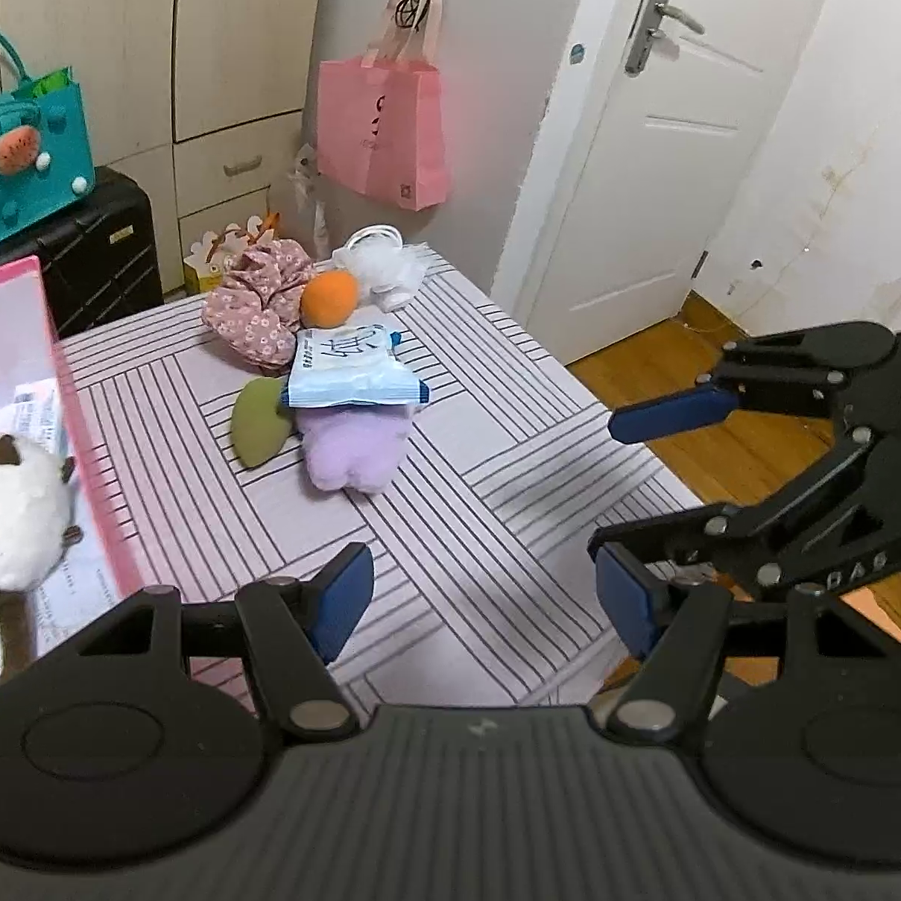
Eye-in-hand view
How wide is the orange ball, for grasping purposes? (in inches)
1.6 inches
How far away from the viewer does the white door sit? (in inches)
40.4 inches
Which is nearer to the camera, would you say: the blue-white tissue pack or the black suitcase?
the blue-white tissue pack
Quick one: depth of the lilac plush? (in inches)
12.0 inches
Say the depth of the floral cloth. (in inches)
14.4 inches
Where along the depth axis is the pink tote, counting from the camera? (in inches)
36.2 inches
